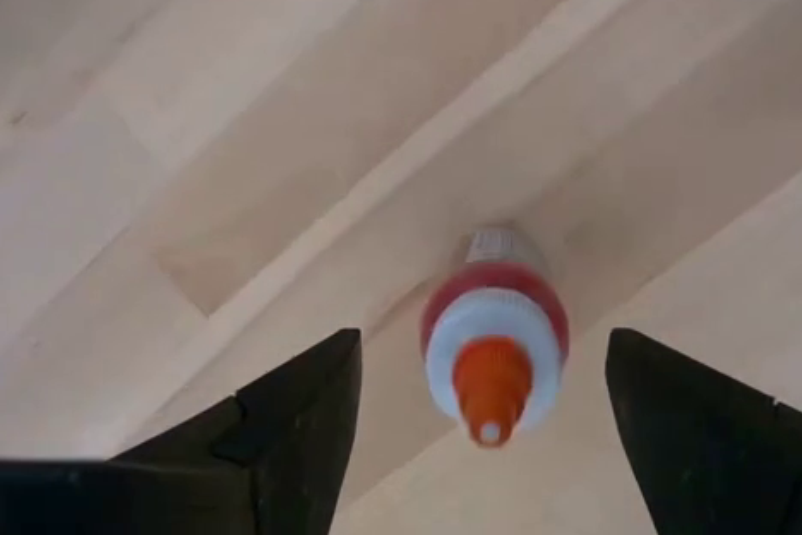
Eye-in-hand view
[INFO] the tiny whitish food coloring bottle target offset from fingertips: right by 1 mm, up by 6 mm, forward by 4 mm
